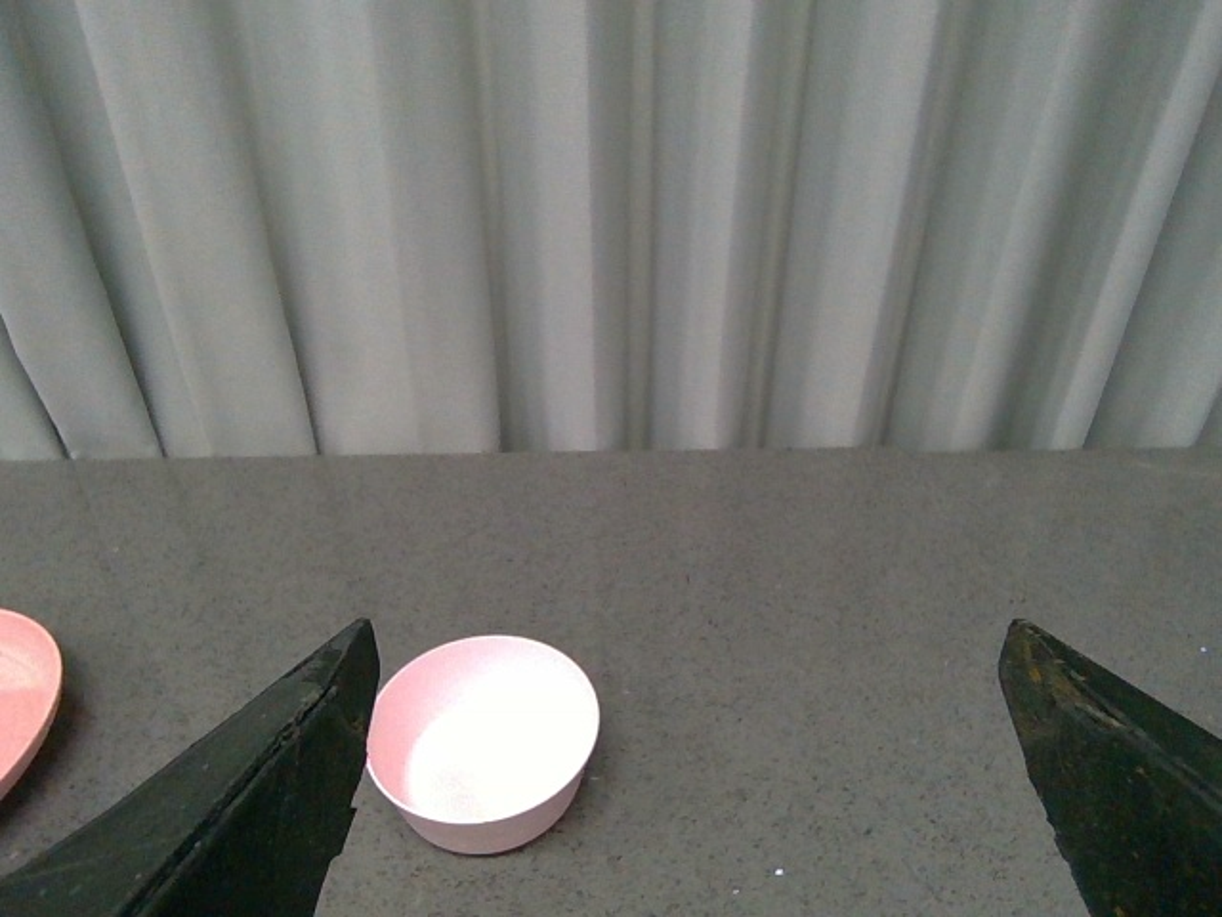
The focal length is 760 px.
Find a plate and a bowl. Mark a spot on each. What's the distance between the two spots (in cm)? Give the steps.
Plate: pixel (21, 709), depth: about 44.5 cm
Bowl: pixel (482, 742), depth: about 43.9 cm
Gap in the image plane: about 27.4 cm
Depth gap = 44.5 - 43.9 = 0.6 cm
Straight-line distance = sqrt(gap in the image plane^2 + depth gap^2) = sqrt(27.4^2 + 0.6^2) = 27.4 cm
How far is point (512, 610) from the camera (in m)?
0.538
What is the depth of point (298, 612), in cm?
53.4
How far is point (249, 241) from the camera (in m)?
0.613
